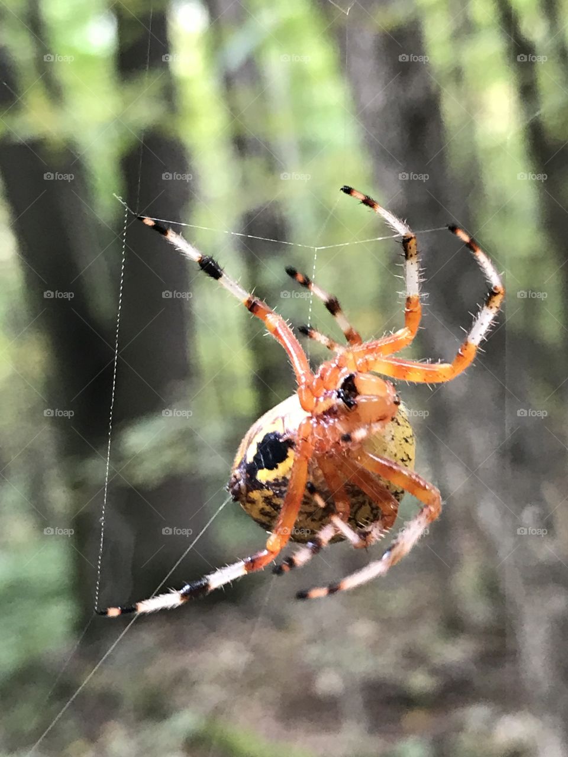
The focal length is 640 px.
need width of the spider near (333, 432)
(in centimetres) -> The width across the spider near (333, 432) works out to 2.4 centimeters.
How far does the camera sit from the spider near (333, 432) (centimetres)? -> The depth of the spider near (333, 432) is 4.3 centimeters.
